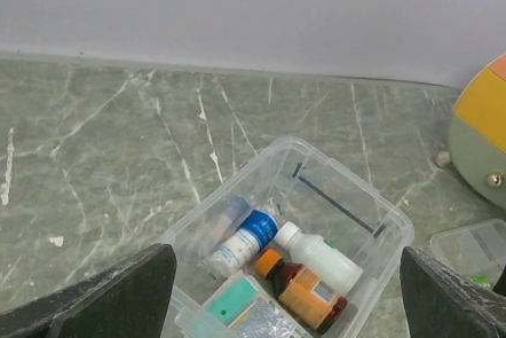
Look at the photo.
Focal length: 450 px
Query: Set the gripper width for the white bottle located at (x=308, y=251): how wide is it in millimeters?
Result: 33 millimetres.
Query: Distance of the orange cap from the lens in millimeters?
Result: 461 millimetres.
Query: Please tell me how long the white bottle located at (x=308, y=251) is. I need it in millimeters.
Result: 99 millimetres.
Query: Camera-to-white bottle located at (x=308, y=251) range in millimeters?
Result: 479 millimetres.
